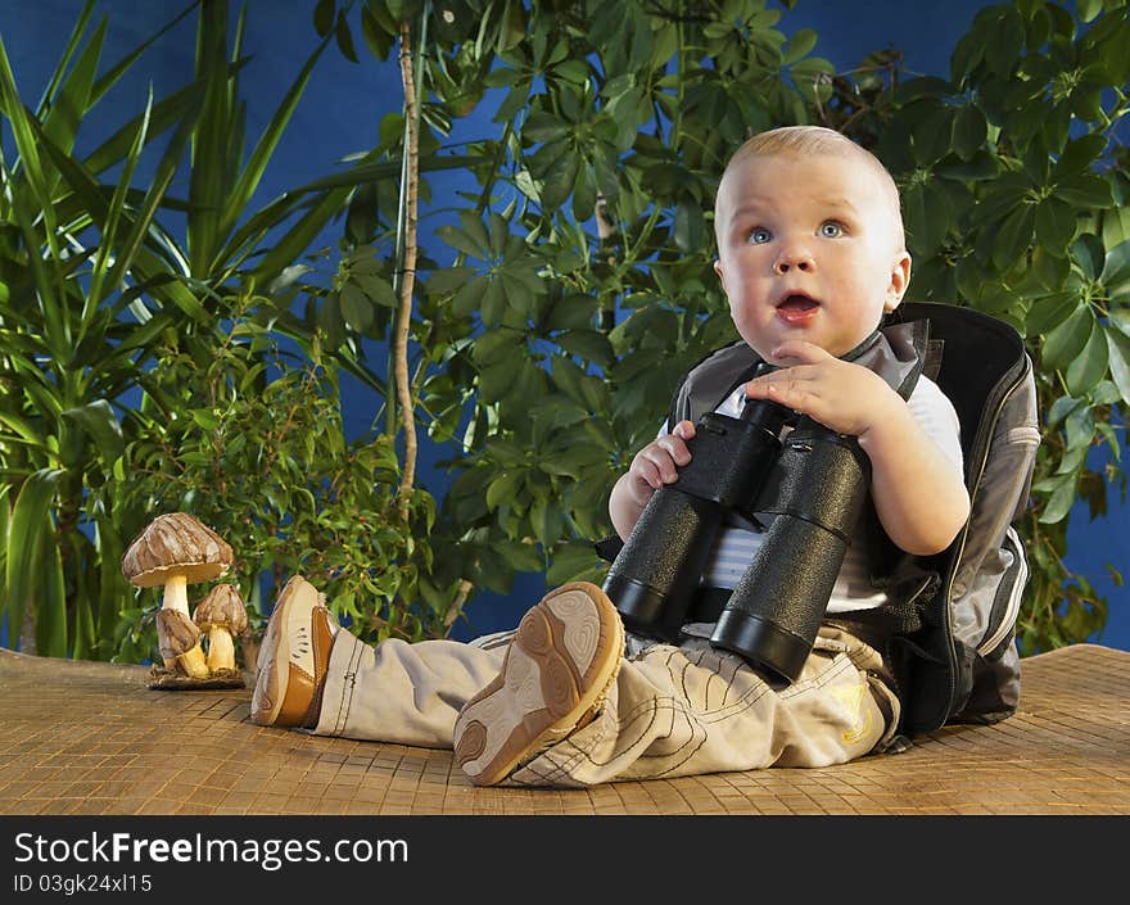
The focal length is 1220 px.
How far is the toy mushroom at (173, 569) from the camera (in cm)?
114.4
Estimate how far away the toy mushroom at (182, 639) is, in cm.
115.2
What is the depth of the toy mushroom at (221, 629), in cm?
118.0
